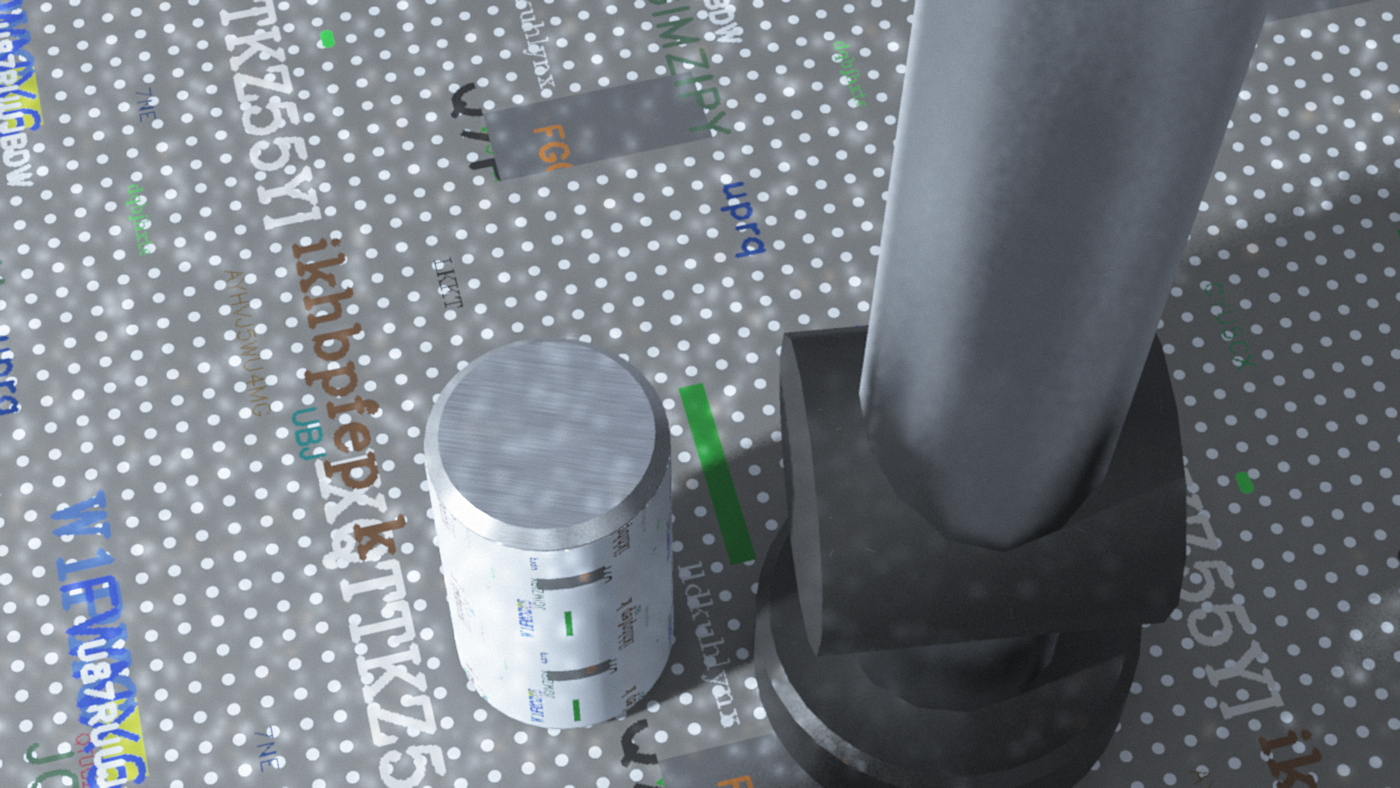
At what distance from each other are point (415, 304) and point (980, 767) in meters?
0.252

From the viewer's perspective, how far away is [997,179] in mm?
517

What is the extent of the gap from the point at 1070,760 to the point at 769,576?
4.04 inches

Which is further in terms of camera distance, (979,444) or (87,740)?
(87,740)

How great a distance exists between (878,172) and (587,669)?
0.757ft

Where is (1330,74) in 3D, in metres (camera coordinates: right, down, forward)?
(0.220, -0.112, 0.920)

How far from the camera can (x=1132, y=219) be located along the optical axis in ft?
1.722

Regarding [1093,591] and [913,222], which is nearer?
[913,222]

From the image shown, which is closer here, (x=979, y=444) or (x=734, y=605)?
(x=979, y=444)

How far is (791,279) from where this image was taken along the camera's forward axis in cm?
87.5

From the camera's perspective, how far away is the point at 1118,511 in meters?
0.666

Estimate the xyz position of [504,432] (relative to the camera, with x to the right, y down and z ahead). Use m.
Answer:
(-0.052, 0.010, 0.702)

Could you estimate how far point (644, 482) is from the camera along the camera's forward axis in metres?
0.696

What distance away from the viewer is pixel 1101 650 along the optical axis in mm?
766

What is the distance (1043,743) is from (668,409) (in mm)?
174

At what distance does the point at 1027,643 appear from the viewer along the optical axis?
2.388ft

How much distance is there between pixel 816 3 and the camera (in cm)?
93.6
